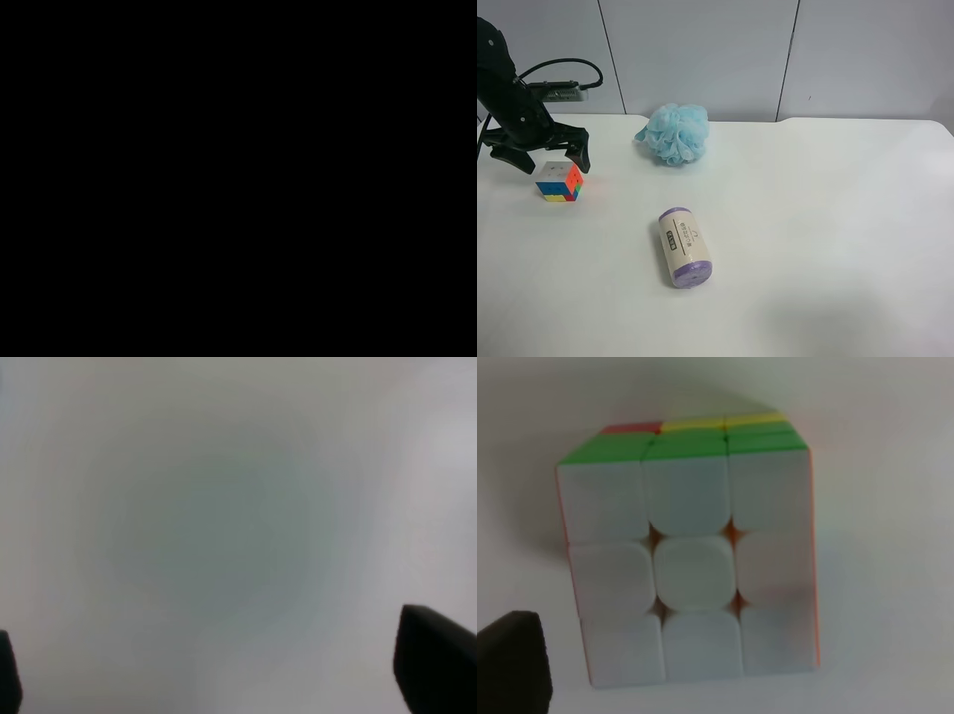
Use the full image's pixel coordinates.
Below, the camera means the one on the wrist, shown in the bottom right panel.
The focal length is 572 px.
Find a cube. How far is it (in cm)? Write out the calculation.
Pixel: (691, 569)
Opposite edges: (569, 559), (813, 540)
Size in the image = √((813 − 569)² + (559 − 540)²) = 245 px
Physical size ≈ 5.5 cm
Depth = focal length × physical size ÷ size in the image = 572 × 5.5 ÷ 245 = 12.8 cm
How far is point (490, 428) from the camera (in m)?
0.172
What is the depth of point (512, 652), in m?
0.104
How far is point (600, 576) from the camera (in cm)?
13.0
